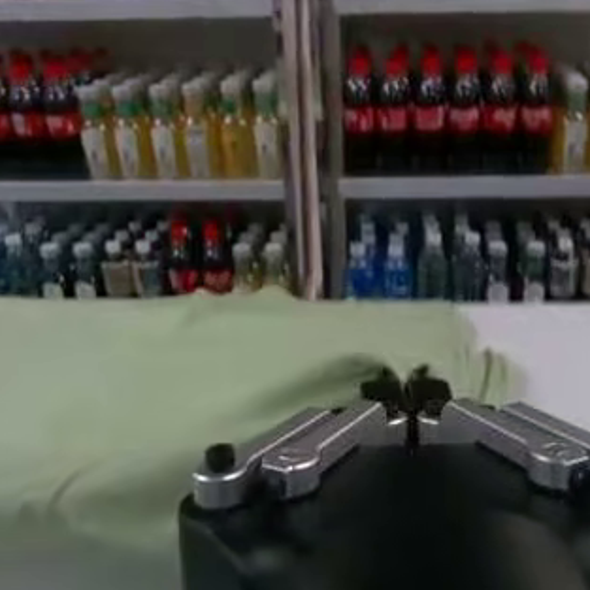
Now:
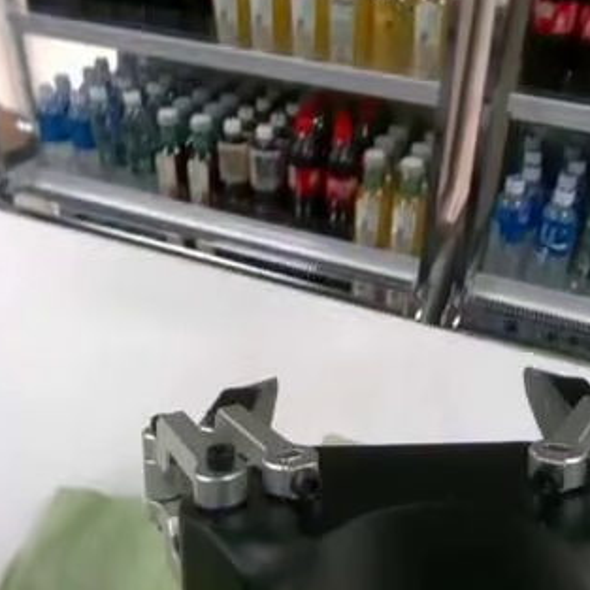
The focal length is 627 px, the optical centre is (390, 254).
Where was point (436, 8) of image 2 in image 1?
[269, 126]
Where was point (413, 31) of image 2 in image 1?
[255, 145]
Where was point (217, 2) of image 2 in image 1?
[87, 147]
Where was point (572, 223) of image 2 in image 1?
[407, 269]
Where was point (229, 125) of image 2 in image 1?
[109, 246]
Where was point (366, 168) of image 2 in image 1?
[236, 260]
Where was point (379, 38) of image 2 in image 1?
[229, 155]
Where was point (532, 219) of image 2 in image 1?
[376, 272]
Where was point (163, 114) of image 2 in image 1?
[45, 248]
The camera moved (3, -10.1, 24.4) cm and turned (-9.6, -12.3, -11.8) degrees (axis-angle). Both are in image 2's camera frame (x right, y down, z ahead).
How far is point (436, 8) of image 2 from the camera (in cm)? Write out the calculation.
Match in image 1: (269, 126)
Lens distortion: small
Without the rotation = (269, 126) rotated by (9.6, 12.3, 11.8) degrees = (443, 5)
Parallax in x = 443 - 436 = 7 px, too small to triangulate
Depth by eye ≈ 95.1 cm
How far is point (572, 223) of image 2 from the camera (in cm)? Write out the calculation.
Match in image 1: (407, 269)
Lens distortion: small
Without the rotation = (407, 269) rotated by (9.6, 12.3, 11.8) degrees = (552, 180)
Parallax in y = 180 - 223 = -43 px
Pixels from centre = 180 - 254 = -74 px
Depth = (focal length * move down - pixels from centre * move ahead) / parallax = (627 * (-10.1) - (-74) * 24.4) / (-43) = (-6332.7 - (-1805.6)) / (-43) = -4527.1 / (-43) = 105.3 cm
